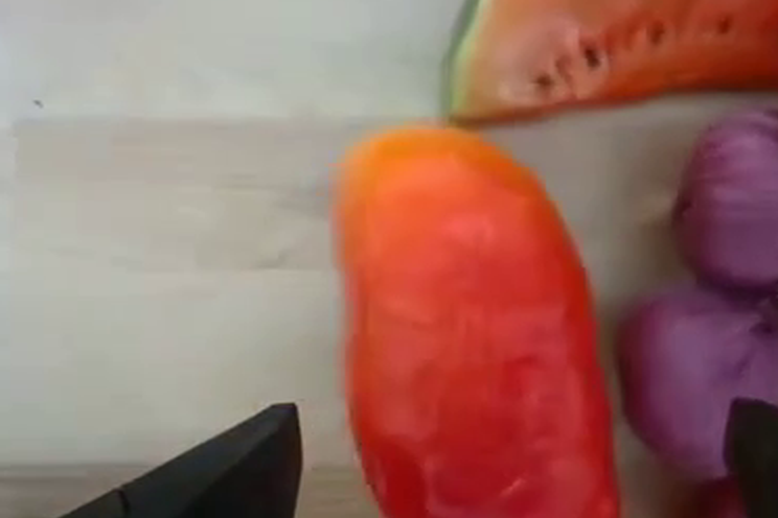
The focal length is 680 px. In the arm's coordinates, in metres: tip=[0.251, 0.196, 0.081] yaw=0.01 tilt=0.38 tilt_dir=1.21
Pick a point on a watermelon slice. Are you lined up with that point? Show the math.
Watermelon slice: at (676, 9)
Where the gripper would land: (470, 402)
Offset right in the image ~ 0.060 m
Offset up in the image ~ 0.102 m
Image right, in the arm's axes = (cos(yaw), sin(yaw)) = (cos(0.01), sin(0.01)) = (1.000, 0.010)
Image up, in the arm's axes = (-sin(yaw), cos(yaw)) = (-0.010, 1.000)
Move = offset right * image right + offset up * image up = 0.060 * (1.000, 0.010) + 0.102 * (-0.010, 1.000) = (0.059, 0.103) m
Target = tip + move = (0.251, 0.196) + (0.059, 0.103) = (0.310, 0.299) m
Length of the move = sqrt(0.059**2 + 0.103**2) = 0.119 m
Lined up (within 0.02 m)? 0.119 >= 0.02, so no
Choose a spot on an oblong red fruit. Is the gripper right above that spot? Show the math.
Oblong red fruit: at (477, 351)
Where the gripper would land: (470, 402)
Offset right in the image ~ 0.001 m
Offset up in the image ~ 0.012 m
Image right, in the arm's axes = (cos(yaw), sin(yaw)) = (cos(0.01), sin(0.01)) = (1.000, 0.010)
Image up, in the arm's axes = (-sin(yaw), cos(yaw)) = (-0.010, 1.000)
Move = offset right * image right + offset up * image up = 0.001 * (1.000, 0.010) + 0.012 * (-0.010, 1.000) = (0.001, 0.012) m
Target = tip + move = (0.251, 0.196) + (0.001, 0.012) = (0.252, 0.208) m
Length of the move = sqrt(0.001**2 + 0.012**2) = 0.012 m
Lined up (within 0.02 m)? 0.012 < 0.02, so yes
